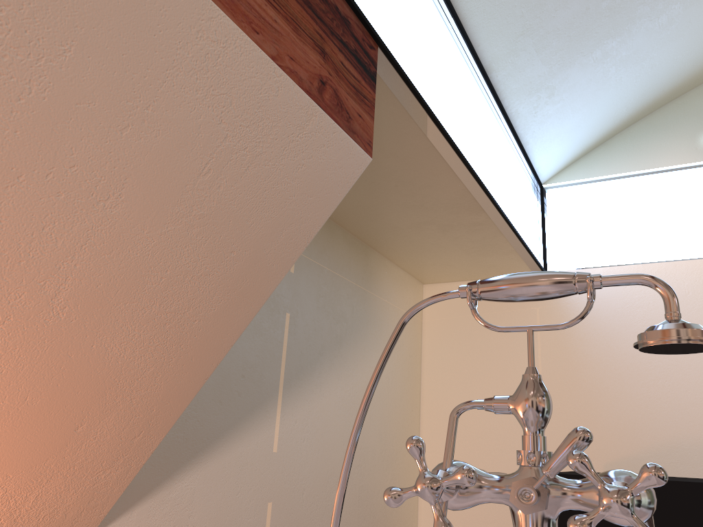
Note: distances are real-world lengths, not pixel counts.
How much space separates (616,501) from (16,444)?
1.24 metres

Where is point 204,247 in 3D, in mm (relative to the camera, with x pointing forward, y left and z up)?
(1345, 324, 89)

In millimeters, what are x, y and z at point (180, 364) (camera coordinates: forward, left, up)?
(1506, 424, -190)

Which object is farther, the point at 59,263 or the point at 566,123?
the point at 566,123

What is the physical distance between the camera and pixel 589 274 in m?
0.61

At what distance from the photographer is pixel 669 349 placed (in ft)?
1.86

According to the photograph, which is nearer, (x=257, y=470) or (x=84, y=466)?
(x=84, y=466)

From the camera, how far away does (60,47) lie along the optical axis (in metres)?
0.93

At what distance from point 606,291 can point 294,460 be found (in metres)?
2.11

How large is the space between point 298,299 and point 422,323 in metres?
1.52

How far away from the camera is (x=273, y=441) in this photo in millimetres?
2443

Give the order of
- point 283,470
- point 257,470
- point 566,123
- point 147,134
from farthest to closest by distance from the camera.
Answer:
point 566,123
point 283,470
point 257,470
point 147,134

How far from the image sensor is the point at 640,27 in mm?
3046

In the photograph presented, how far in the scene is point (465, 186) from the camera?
2573 mm

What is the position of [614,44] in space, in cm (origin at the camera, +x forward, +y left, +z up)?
(308, -133, 123)

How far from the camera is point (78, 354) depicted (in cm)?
127

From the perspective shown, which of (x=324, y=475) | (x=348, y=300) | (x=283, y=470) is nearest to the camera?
(x=283, y=470)

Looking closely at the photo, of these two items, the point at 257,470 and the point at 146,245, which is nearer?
the point at 146,245

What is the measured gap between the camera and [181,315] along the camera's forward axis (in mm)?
1412

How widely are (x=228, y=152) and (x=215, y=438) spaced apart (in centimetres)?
122

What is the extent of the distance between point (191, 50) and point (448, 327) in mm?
3068

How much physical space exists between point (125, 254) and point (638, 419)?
2.98 meters

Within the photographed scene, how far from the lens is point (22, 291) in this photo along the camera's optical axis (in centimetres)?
110
